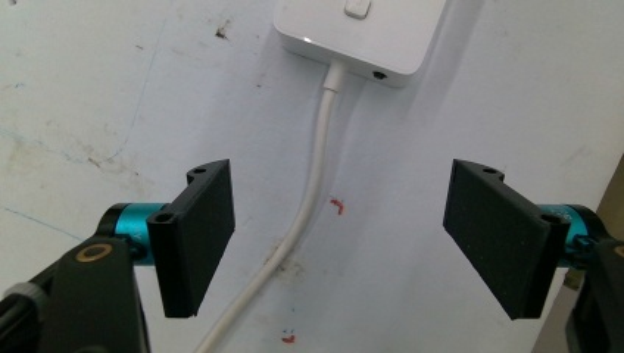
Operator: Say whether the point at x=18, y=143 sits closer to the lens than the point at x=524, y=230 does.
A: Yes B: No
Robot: B
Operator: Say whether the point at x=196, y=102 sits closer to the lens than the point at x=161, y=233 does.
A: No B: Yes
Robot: A
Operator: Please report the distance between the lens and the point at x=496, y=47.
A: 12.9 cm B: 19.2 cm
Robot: B
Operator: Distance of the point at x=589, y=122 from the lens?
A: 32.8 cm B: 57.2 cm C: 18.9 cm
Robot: C
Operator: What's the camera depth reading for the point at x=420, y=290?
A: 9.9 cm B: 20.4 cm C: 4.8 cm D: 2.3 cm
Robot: B
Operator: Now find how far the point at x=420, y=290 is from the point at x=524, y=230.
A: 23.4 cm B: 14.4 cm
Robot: B
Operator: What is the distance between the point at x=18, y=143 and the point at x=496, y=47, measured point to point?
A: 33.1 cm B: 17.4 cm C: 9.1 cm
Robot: A
